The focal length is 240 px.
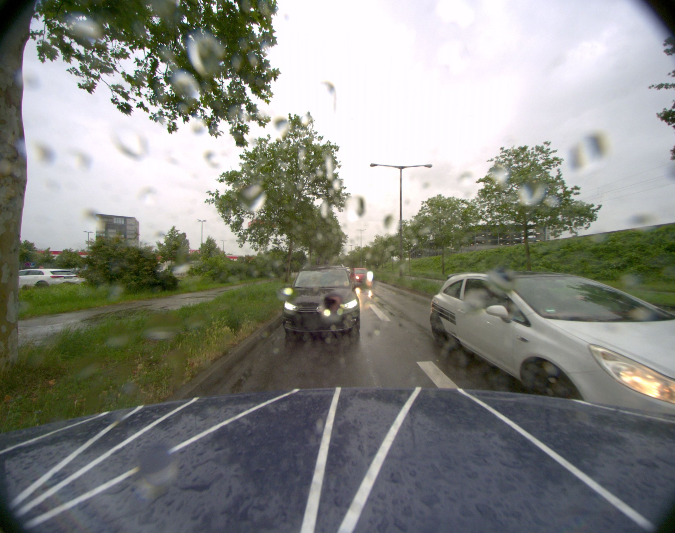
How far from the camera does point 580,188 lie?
47.9 ft

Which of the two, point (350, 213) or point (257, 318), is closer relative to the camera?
point (257, 318)

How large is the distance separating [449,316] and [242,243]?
54.3ft

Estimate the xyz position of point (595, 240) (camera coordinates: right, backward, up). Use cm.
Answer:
(3199, -2957, 360)

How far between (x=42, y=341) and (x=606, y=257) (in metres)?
39.1

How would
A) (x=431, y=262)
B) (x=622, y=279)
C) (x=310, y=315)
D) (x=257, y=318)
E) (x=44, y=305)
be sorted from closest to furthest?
(x=310, y=315)
(x=257, y=318)
(x=44, y=305)
(x=622, y=279)
(x=431, y=262)

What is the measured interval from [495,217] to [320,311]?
68.4 ft

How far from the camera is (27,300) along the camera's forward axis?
378 inches

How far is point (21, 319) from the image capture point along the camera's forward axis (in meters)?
7.34

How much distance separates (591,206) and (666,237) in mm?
16012

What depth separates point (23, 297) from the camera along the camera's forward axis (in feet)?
34.5

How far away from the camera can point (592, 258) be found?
1030 inches

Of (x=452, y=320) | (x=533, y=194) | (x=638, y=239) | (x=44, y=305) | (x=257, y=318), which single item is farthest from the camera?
(x=638, y=239)

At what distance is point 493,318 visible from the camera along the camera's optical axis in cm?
297

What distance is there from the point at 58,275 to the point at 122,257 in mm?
6773

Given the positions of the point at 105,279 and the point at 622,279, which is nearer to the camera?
the point at 105,279

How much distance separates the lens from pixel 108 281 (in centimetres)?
1257

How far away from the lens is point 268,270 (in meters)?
32.8

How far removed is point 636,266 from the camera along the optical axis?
830 inches

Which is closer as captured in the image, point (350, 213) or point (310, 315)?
point (310, 315)

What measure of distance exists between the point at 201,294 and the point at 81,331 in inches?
428

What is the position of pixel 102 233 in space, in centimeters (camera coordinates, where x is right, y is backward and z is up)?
(-1326, -1330, 203)

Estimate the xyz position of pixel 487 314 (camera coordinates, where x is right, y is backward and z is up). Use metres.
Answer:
(2.35, -3.74, -0.71)
